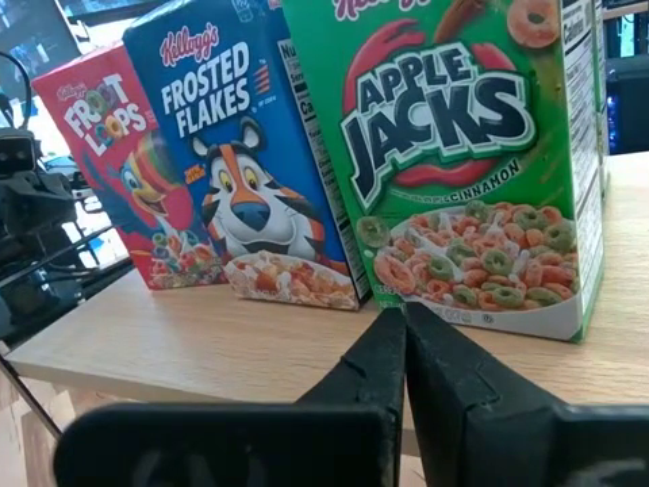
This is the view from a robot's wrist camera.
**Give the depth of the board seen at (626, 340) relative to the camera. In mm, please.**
~120 mm

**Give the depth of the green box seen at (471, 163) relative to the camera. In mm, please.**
~114 mm

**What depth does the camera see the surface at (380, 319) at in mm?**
~90 mm

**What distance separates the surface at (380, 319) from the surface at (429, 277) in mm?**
~57 mm

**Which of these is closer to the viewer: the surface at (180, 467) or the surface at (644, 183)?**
The surface at (180, 467)

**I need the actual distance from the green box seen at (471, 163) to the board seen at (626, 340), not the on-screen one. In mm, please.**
~70 mm

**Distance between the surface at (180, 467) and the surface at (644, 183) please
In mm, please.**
~247 mm

